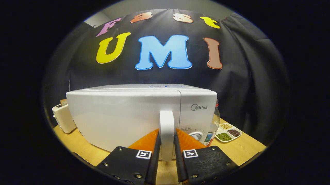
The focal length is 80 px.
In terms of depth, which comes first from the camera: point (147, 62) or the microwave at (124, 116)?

microwave at (124, 116)

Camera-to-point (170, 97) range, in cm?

12.0

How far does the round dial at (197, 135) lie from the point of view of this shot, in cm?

13.5

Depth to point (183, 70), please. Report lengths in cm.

47.7

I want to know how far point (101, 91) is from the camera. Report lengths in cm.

11.6

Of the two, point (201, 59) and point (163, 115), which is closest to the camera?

point (163, 115)

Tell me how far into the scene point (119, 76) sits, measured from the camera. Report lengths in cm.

46.2

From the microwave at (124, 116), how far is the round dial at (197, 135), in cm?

13.6

